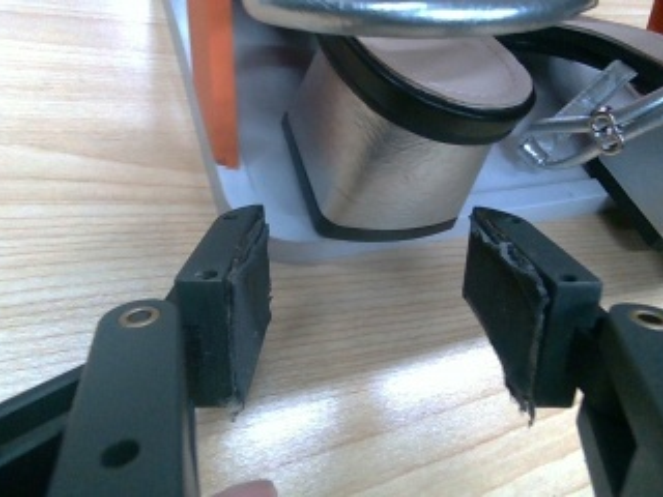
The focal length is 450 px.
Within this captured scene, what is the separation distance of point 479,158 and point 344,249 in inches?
1.94

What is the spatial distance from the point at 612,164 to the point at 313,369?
5.76 inches

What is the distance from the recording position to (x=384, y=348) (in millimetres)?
133

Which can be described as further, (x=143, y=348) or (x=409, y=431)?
(x=409, y=431)

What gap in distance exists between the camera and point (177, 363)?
0.062 meters

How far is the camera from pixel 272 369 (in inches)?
4.77

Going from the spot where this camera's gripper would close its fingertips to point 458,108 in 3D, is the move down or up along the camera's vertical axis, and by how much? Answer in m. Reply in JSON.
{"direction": "up", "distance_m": 0.032}

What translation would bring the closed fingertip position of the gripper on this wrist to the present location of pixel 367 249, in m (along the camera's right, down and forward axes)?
(0.000, -0.002, 0.038)

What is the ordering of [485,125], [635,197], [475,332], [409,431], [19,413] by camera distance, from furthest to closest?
[635,197] > [475,332] > [409,431] > [485,125] > [19,413]

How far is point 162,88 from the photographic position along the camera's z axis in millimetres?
164

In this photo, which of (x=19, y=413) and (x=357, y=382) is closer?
(x=19, y=413)

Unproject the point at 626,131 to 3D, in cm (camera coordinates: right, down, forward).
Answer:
(9.5, -3.8, 14.2)

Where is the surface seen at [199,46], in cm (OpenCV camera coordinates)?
(-3.8, -5.9, 13.1)

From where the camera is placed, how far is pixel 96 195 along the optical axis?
13.4cm

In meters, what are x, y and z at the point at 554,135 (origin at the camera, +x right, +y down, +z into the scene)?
(0.084, -0.042, 0.166)

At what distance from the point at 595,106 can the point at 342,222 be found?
11.8cm

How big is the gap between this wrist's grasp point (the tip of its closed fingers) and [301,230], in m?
0.032

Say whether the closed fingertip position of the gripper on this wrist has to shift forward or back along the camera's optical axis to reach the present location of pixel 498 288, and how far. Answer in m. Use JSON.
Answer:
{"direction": "back", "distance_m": 0.025}

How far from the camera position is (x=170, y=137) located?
153 millimetres

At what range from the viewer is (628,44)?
172 mm

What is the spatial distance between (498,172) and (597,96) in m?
0.046

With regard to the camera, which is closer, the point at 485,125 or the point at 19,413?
the point at 19,413

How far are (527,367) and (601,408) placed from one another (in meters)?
0.013

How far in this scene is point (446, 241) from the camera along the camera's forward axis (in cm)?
16.2

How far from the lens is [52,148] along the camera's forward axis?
138mm

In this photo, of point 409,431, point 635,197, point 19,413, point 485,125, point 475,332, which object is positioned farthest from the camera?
point 635,197

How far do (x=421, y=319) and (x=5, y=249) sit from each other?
11.9 centimetres
